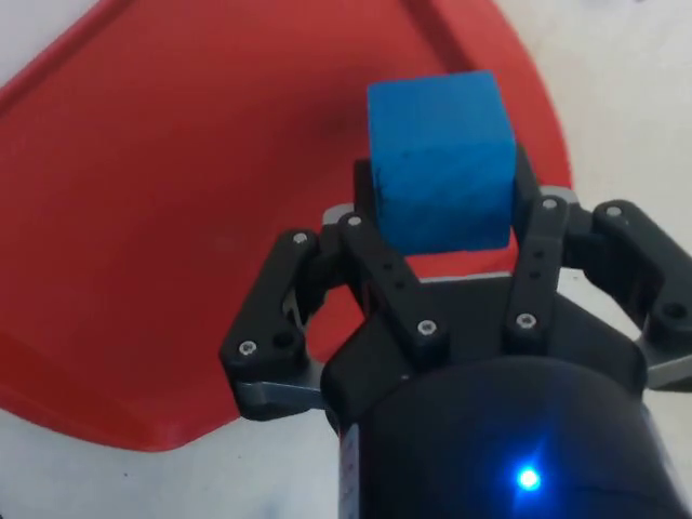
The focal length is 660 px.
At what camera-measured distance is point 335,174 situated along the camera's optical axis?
0.363 metres

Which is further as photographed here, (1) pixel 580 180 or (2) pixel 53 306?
(2) pixel 53 306

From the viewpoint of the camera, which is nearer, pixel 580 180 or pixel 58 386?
pixel 580 180

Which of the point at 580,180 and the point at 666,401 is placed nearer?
the point at 580,180

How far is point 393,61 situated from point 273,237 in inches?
4.96

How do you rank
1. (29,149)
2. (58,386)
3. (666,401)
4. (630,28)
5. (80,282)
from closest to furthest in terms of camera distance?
(630,28) < (29,149) < (80,282) < (58,386) < (666,401)

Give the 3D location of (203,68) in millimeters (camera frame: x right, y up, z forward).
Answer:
(-70, 98, 321)

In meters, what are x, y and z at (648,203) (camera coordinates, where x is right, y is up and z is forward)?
(0.175, 0.039, 0.386)

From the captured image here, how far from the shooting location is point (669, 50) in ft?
1.068

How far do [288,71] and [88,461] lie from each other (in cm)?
37.2

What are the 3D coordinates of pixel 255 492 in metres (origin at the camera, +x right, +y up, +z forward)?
(-0.080, -0.192, 0.574)

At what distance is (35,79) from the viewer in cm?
31.9

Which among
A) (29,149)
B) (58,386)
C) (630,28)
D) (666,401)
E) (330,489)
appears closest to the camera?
(630,28)

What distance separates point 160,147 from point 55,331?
163 millimetres

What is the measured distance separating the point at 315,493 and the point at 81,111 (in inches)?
15.07

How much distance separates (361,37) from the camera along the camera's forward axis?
0.314m

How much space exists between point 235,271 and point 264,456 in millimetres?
202

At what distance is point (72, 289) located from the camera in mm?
410

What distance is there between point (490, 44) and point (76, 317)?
0.302m

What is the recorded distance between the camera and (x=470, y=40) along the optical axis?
290mm

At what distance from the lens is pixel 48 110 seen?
1.090ft

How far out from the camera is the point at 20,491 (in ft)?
1.824

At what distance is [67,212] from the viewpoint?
37.3 cm
